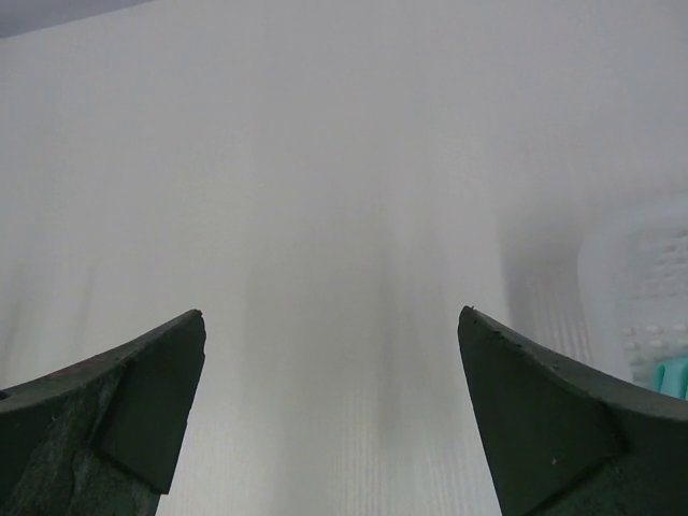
### Please determine whether point 500,189 is closer to the camera than point 24,460.
No

### Can you tell if point 320,270 is more than 80 cm away from the camera?
No

### How much distance separates the camera from point 615,146 in centimetres?
32.2 cm

### What distance separates point 424,243 from the camera in centimetres?
33.1 cm

### Verify: point 286,401 has smaller depth from the camera than point 561,495.
No

